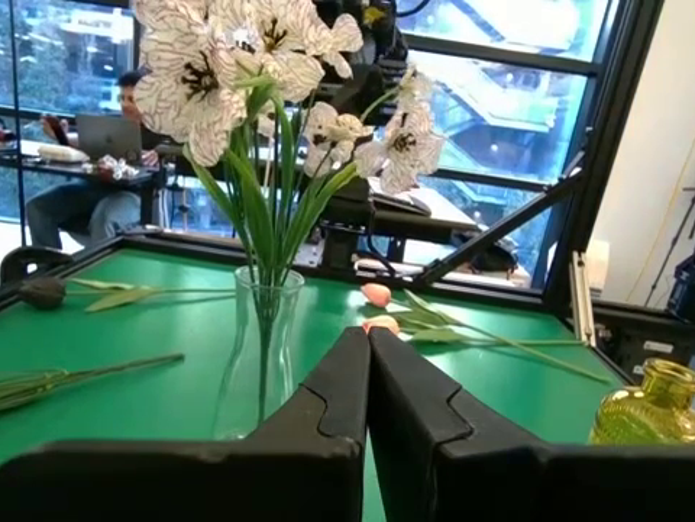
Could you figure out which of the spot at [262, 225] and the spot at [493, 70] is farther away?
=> spot at [493, 70]
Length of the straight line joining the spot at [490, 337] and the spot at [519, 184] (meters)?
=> 3.200
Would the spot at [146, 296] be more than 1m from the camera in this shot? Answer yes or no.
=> No
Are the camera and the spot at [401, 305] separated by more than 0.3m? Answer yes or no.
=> Yes
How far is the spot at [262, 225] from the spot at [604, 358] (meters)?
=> 0.573
